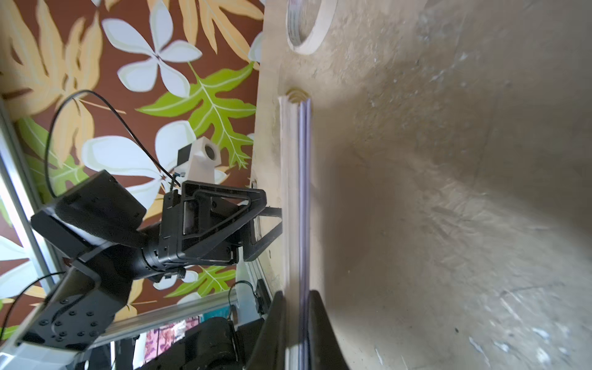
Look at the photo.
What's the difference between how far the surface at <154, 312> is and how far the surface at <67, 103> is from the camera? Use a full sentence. The distance from the camera to the surface at <154, 312> exceeds that to the surface at <67, 103> by 261 mm.
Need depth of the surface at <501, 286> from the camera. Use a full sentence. The surface at <501, 286> lies at roughly 107 mm from the camera.
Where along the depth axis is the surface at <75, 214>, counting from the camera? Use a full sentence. From the viewpoint of this photo, the surface at <75, 214> is 196 mm away.
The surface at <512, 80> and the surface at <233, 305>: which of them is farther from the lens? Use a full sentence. Between the surface at <233, 305> and the surface at <512, 80>, the one that lies farther from the camera is the surface at <233, 305>.
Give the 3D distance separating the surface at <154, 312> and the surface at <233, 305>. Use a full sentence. The distance from the surface at <154, 312> to the surface at <233, 305> is 241 mm.
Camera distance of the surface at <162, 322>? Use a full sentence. From the viewpoint of this photo, the surface at <162, 322> is 617 mm away.
